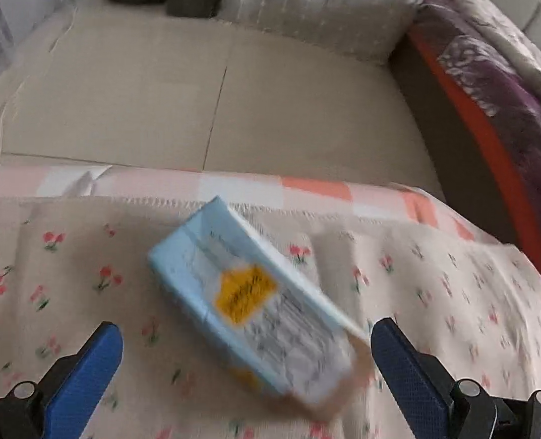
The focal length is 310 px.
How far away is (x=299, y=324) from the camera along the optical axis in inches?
5.32

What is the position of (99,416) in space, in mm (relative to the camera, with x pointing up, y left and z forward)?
(-99, 85, 116)

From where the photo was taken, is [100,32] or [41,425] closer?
[41,425]

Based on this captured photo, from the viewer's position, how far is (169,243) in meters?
0.142

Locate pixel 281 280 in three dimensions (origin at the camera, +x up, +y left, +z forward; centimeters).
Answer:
(-2.8, -0.5, 14.4)

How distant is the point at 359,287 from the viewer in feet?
0.624

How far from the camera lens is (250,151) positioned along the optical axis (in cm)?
60.2

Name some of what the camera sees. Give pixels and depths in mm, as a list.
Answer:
- tablecloth [51,308]: 134 mm
- light blue carton [253,308]: 135 mm

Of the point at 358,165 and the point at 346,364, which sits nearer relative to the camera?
the point at 346,364

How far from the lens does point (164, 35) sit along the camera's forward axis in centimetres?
78.0

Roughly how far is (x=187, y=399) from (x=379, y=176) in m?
0.646

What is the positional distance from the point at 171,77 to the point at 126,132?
220 mm

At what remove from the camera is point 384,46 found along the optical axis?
93.9cm

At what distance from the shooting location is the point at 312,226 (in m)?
0.207

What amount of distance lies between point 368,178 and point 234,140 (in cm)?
30.0

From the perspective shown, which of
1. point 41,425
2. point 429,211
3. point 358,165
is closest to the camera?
point 41,425

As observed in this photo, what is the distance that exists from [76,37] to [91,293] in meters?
0.970

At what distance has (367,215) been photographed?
230 mm
